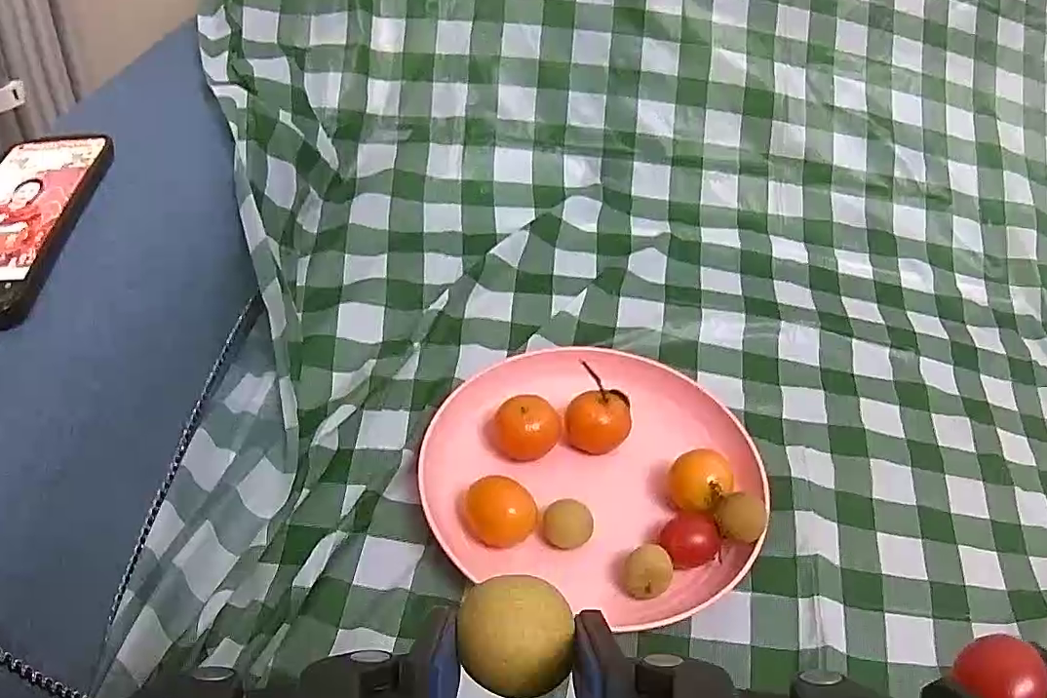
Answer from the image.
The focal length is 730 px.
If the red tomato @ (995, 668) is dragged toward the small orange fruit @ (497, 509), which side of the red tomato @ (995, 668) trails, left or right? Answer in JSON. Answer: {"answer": "right"}
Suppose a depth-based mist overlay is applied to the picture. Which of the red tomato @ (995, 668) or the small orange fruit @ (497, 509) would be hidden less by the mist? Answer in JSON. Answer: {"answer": "the red tomato"}
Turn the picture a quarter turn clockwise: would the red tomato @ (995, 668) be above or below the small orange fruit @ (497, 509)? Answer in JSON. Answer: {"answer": "below"}
